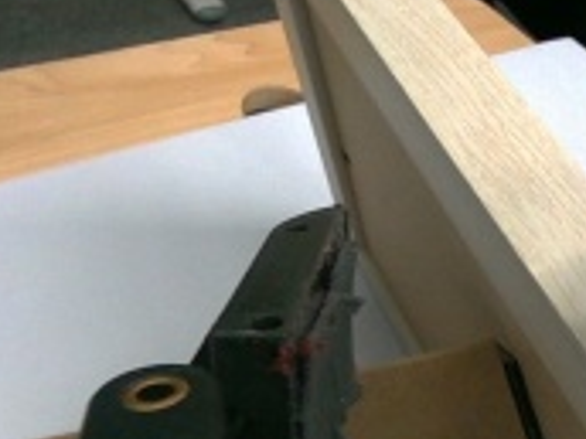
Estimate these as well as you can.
Camera distance of the spot @ <427, 433>? Use m. Answer: 0.172
Quick one: depth of the spot at pixel <219, 52>? Use m. Answer: 0.491
What distance is the spot at pixel <137, 158> from the camera at? Use m. Answer: 0.384
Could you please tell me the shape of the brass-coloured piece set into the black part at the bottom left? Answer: It is ring-shaped.
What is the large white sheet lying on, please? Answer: On the wooden table.
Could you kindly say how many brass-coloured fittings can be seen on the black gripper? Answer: There is one brass-coloured fitting.
distance camera the spot at pixel <577, 93>
Use m. Answer: 0.504
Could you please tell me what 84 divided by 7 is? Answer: 12
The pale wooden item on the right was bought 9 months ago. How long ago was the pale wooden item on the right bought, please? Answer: 9 months ago.
